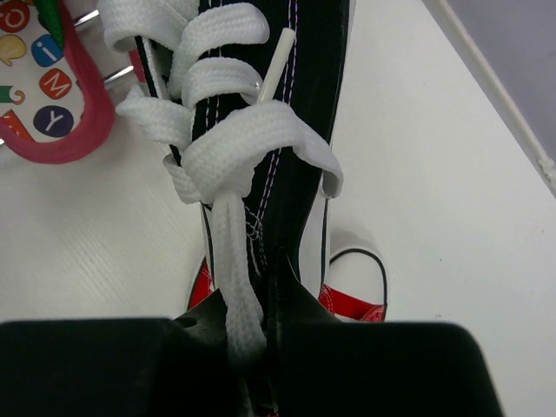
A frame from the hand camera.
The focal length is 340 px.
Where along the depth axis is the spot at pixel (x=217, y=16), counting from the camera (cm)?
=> Roughly 10.8 cm.
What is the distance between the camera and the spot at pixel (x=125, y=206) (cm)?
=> Roughly 32.0 cm.
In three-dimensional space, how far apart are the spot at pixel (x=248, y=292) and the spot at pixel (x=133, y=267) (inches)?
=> Roughly 10.2 in.
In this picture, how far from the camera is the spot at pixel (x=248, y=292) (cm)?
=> Roughly 9.3 cm.
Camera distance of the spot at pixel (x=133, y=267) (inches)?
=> Roughly 12.5 in.
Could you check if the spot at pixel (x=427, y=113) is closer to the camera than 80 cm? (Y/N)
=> Y.
